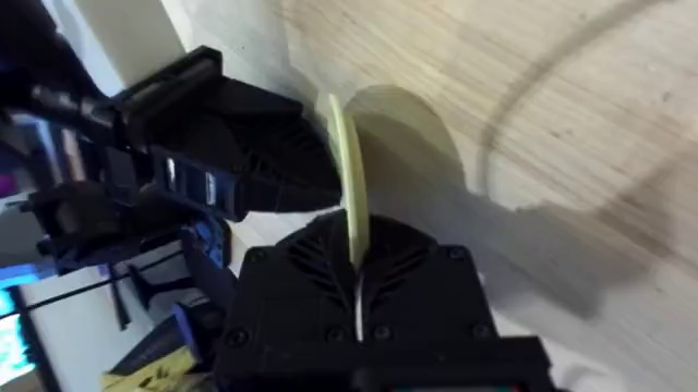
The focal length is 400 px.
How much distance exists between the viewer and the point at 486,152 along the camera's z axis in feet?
0.607

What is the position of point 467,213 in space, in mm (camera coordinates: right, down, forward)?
(58, 12, 205)

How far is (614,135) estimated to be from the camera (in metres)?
0.146

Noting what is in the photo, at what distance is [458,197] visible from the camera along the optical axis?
0.673 feet

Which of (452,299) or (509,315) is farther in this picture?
(509,315)

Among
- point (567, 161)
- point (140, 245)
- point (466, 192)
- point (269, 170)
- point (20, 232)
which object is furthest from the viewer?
point (140, 245)

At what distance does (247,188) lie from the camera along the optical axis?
216 mm

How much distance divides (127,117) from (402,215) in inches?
6.16

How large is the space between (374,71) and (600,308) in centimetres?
15.7

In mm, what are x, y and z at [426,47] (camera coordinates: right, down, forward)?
(35, -68, 189)

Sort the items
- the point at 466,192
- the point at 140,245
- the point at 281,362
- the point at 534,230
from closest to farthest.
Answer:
the point at 281,362 → the point at 534,230 → the point at 466,192 → the point at 140,245

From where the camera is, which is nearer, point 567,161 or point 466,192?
point 567,161

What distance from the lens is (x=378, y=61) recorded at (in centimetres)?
21.3

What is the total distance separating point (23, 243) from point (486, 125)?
16.05 inches

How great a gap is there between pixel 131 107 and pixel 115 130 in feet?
0.046

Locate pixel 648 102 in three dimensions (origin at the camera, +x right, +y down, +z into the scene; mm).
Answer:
(100, -30, 135)

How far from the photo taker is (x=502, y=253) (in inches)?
7.77

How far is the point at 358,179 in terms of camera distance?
0.175 meters

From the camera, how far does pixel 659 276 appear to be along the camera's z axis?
0.151 meters

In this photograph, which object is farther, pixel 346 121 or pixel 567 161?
pixel 346 121

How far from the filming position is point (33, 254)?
1.182 ft

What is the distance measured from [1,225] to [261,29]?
300 mm

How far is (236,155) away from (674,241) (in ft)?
0.647
